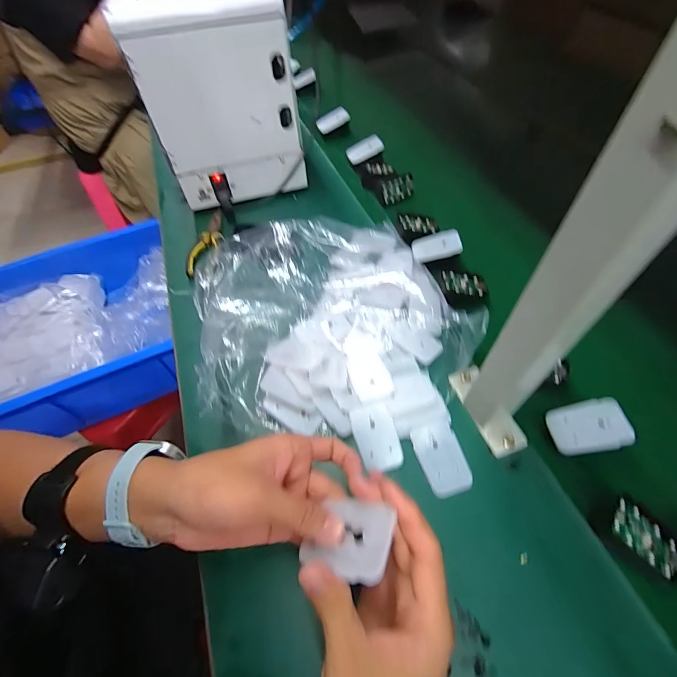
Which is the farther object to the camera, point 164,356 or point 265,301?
point 164,356

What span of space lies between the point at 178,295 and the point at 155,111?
258 millimetres

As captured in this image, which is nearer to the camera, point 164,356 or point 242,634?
point 242,634

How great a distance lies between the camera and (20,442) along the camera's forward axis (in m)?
0.313

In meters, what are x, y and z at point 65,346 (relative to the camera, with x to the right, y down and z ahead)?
(-0.524, 0.015, 0.680)

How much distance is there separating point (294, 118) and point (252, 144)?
0.079 metres

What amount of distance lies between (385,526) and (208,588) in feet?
0.680

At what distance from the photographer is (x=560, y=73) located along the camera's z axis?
1629 mm

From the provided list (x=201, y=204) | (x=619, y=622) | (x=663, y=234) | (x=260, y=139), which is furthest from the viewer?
(x=201, y=204)

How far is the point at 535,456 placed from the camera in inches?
14.71

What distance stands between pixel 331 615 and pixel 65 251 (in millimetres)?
906

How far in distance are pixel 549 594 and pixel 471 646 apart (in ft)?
0.274

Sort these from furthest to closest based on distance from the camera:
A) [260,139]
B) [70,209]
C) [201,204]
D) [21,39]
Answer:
[70,209] → [21,39] → [201,204] → [260,139]

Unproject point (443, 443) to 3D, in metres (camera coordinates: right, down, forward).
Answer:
(0.112, 0.112, 0.376)

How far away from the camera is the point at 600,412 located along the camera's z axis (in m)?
0.364

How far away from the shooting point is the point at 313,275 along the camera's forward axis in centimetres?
48.8

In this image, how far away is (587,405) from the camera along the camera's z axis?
14.63 inches

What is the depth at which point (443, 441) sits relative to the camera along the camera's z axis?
0.377 metres

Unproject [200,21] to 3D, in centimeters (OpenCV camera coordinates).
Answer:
(-17.2, -39.6, 44.2)

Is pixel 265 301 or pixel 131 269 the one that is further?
pixel 131 269

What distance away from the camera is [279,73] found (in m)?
0.511

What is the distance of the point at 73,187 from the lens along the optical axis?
207.9cm
